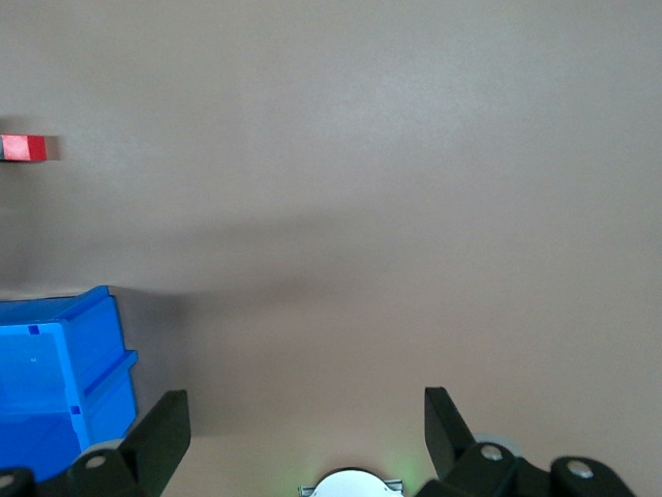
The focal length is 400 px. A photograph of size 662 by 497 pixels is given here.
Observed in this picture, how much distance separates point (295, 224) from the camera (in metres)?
0.605

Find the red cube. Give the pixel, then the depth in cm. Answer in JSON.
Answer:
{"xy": [24, 148], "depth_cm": 54.8}

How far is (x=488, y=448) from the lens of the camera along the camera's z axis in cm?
10.5

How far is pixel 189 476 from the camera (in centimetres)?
72.6

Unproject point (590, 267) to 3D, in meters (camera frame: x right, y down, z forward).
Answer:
(0.390, 0.027, 0.604)

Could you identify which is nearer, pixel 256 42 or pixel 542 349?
pixel 256 42

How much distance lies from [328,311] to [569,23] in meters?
0.523

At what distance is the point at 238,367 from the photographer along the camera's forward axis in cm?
66.7

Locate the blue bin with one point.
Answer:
(62, 372)

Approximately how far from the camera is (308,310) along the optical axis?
2.091ft

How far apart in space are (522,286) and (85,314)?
25.42 inches

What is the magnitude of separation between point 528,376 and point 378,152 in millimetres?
437

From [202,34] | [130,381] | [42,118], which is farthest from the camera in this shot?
[130,381]

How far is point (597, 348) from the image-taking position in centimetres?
63.5

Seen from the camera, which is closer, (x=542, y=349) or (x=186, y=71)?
(x=186, y=71)

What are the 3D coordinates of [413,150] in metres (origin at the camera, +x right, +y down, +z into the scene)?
(0.114, -0.142, 0.573)

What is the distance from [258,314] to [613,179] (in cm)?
56.8

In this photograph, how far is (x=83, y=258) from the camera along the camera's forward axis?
630 millimetres

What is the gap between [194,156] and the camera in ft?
1.922
